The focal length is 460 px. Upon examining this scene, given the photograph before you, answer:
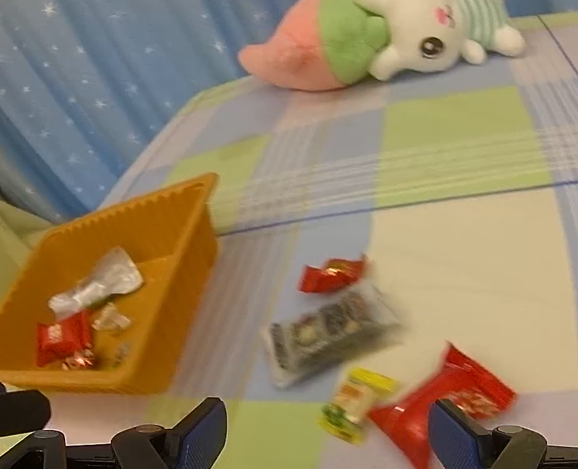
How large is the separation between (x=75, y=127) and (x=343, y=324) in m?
1.114

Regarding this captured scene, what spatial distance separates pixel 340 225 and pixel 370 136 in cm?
13.5

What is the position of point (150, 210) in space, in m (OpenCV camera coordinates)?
(-0.138, -0.026, 0.449)

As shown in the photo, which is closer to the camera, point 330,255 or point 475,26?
point 330,255

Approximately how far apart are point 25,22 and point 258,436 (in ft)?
3.419

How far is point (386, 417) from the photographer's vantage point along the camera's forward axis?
0.744ft

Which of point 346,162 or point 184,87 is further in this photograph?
point 184,87

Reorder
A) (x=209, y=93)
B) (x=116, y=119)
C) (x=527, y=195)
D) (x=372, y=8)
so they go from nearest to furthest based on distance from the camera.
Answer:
1. (x=527, y=195)
2. (x=372, y=8)
3. (x=209, y=93)
4. (x=116, y=119)

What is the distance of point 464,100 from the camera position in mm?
457

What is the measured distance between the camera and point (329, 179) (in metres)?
0.446

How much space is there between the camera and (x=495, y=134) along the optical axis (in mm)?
393

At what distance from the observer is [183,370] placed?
1.138ft

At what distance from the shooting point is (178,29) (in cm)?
83.4

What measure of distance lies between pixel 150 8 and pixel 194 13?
100mm

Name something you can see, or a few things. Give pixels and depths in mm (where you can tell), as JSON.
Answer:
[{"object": "yellow-green candy", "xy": [356, 403], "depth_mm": 252}, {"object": "orange tray", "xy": [186, 239], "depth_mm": 355}, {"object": "larger red packet", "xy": [417, 409], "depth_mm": 212}, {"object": "small red candy", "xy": [331, 275], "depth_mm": 326}, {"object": "clear dark packet", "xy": [329, 338]}]

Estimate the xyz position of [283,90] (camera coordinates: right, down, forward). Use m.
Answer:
(-0.010, -0.219, 0.680)

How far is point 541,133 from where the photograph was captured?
14.42 inches

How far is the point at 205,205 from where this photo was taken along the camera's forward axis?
0.384 metres
